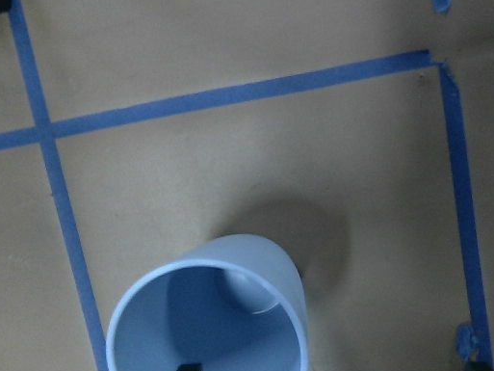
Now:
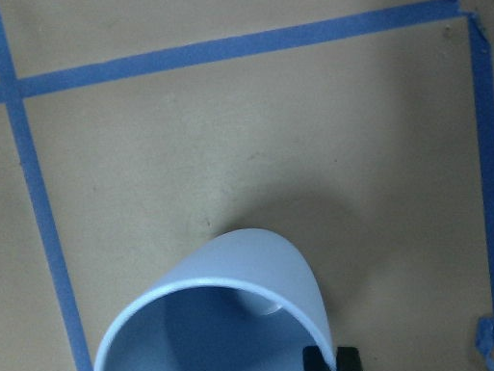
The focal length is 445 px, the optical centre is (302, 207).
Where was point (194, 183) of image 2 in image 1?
[203, 210]
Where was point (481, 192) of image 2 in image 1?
[454, 215]
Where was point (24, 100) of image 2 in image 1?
[56, 140]
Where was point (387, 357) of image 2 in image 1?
[376, 362]
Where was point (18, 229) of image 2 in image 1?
[49, 252]
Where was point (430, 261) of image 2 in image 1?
[412, 276]
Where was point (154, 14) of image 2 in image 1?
[169, 66]
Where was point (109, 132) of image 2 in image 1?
[130, 166]
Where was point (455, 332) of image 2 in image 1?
[436, 340]
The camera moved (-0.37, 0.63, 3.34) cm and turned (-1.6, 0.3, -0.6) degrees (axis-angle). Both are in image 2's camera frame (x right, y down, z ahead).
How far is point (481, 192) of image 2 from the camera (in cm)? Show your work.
In image 1: (454, 215)
Lens distortion: small
Without the rotation = (454, 215) rotated by (1.6, -0.3, 0.6) degrees = (451, 204)
Disparity in x = 451 - 481 = -30 px
Pixels from centre = 451 - 302 = 149 px
Depth = (focal length × move right - pixels from centre × move ahead) / disparity = (445 × (-0.37) - 149 × 3.34) / (-30) = (-164.65 - 497.66) / (-30) = -662.31 / (-30) = 22.1 cm
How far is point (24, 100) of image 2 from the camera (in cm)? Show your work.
In image 1: (56, 140)
Lens distortion: small
Without the rotation = (56, 140) rotated by (1.6, -0.3, 0.6) degrees = (53, 124)
Disparity in x = 53 - 24 = 29 px
Pixels from centre = 53 - 302 = -249 px
Depth = (focal length × move right - pixels from centre × move ahead) / disparity = (445 × (-0.37) - (-249) × 3.34) / 29 = (-164.65 - (-831.66)) / 29 = 667.01 / 29 = 23.0 cm
